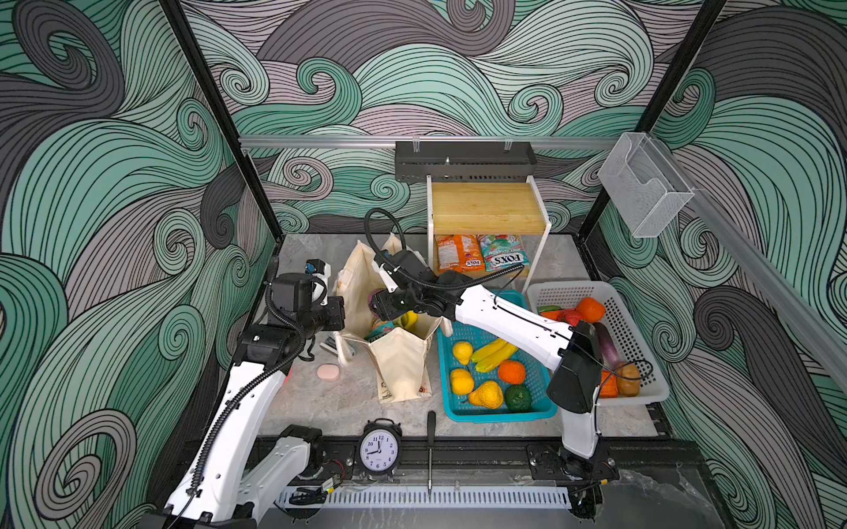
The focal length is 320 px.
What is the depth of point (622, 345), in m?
0.895
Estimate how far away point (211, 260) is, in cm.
88.4
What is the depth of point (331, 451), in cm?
76.7
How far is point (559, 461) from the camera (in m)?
0.745
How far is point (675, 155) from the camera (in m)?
0.839
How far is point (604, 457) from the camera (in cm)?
75.1
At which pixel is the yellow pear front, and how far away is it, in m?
(489, 394), 0.794 m
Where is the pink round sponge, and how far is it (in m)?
(324, 372), 0.875 m
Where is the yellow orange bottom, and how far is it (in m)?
(462, 382), 0.820 m
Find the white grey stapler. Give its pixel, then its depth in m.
(329, 344), 0.924 m
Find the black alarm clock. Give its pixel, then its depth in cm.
(379, 446), 74.8 cm
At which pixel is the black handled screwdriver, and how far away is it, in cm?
(431, 422), 79.9 cm
